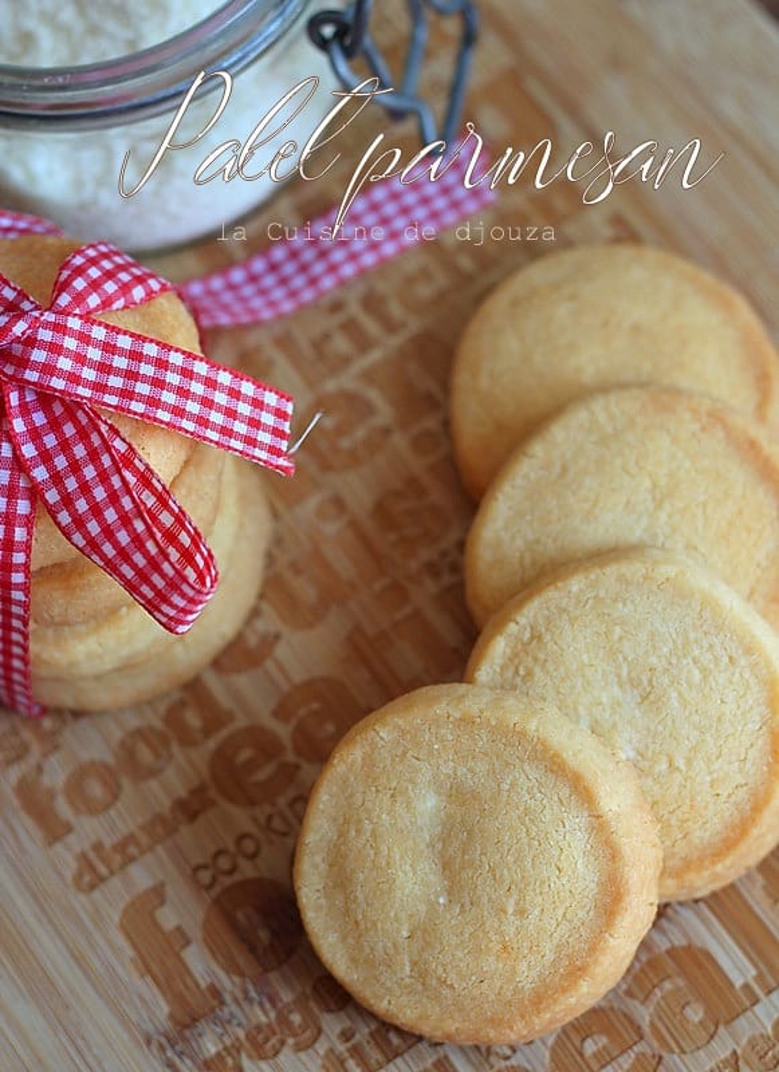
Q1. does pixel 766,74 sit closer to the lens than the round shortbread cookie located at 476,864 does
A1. No

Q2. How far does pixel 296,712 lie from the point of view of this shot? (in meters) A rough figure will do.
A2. Its depth is about 0.34 m.

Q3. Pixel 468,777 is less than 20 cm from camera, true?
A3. No

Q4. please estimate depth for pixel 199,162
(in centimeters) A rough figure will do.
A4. 34 cm from the camera.

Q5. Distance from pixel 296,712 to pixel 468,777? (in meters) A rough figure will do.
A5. They're about 0.05 m apart.

